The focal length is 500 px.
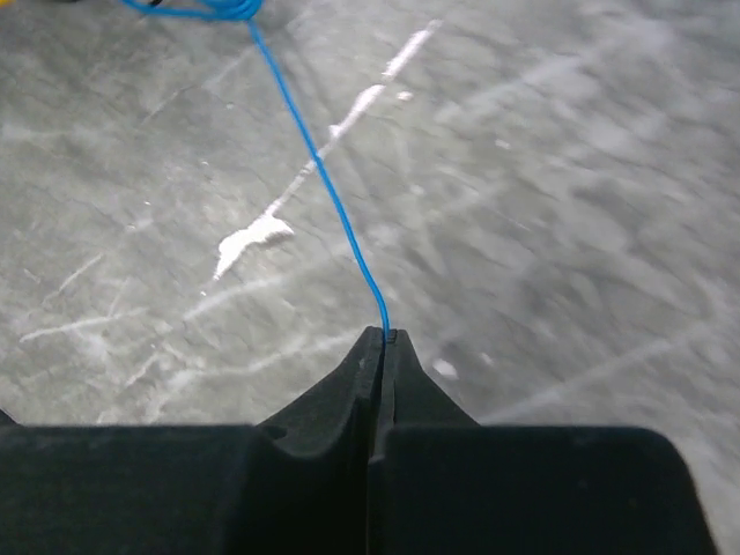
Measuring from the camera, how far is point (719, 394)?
0.175 meters

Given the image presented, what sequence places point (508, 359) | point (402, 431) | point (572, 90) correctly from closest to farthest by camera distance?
1. point (402, 431)
2. point (572, 90)
3. point (508, 359)

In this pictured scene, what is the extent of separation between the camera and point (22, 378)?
0.204 metres

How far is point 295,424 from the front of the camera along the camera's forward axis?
0.256ft

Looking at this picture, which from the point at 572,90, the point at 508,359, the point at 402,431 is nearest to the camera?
the point at 402,431

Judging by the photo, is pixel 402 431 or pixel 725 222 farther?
pixel 725 222

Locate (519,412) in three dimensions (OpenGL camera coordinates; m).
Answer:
(0.056, -0.051, -0.185)

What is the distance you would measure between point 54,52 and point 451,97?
134mm

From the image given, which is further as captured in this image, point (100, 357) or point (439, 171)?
point (100, 357)

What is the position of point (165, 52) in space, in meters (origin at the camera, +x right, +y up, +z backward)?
(-0.068, 0.075, -0.171)

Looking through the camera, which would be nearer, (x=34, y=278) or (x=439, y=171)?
(x=439, y=171)

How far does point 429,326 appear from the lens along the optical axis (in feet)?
0.595

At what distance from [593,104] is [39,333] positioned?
21.7 cm

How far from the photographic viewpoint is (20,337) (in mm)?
200

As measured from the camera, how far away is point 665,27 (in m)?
0.152

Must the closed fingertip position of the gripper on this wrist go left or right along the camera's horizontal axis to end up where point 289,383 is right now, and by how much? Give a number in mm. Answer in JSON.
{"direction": "left", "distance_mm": 35}

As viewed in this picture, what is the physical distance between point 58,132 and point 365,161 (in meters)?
0.108

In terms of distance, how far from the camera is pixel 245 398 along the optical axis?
7.69 inches

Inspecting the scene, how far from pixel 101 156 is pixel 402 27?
11.3 cm

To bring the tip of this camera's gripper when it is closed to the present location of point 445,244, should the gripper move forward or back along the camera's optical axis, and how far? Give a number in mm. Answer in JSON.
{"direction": "forward", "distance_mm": 25}

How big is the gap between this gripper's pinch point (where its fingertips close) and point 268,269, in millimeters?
57

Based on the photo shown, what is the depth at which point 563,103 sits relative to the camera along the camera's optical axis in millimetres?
160

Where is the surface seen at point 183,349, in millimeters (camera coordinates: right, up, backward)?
(-70, -27, -194)

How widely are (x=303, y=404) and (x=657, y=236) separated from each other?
13.9 centimetres

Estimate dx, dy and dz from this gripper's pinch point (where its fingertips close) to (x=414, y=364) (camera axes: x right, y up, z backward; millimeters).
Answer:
(5, -1, 38)

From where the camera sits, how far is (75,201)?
18.5 cm
